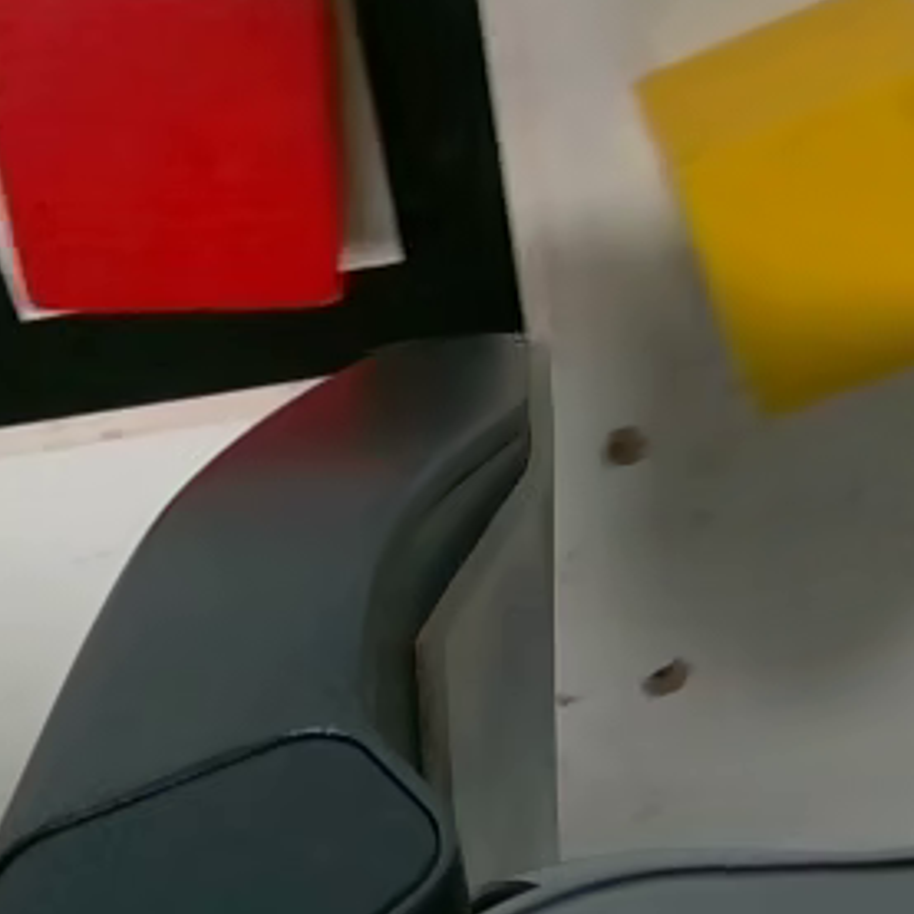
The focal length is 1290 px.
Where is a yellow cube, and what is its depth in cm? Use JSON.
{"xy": [826, 140], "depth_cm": 16.1}
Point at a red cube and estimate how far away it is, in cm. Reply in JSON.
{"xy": [160, 57], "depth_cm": 15.0}
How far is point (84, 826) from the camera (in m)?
0.074
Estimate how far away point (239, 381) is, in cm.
21.9
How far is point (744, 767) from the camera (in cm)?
27.9
